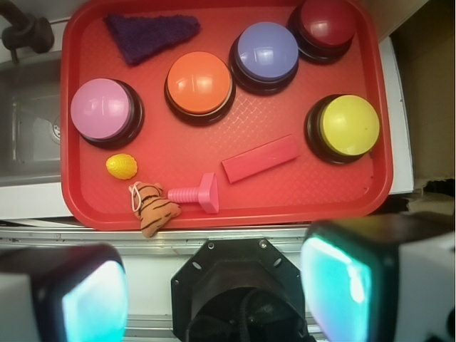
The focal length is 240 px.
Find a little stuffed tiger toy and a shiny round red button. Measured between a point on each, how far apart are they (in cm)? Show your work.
Little stuffed tiger toy: at (154, 207), depth ≈ 26.2 cm
Shiny round red button: at (326, 23), depth ≈ 27.2 cm
Difference in the image plane ≈ 30.1 cm
Depth difference = 27.2 - 26.2 = 1.0 cm
Total distance = √(difference in the image plane² + depth difference²) = √(30.1² + 1.0²) = 30.1 cm
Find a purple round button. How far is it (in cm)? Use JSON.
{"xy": [265, 53], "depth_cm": 26.9}
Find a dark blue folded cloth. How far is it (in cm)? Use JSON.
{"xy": [151, 33], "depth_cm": 29.3}
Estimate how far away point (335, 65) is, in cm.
30.2
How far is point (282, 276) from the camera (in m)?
0.26
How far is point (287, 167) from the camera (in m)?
0.29
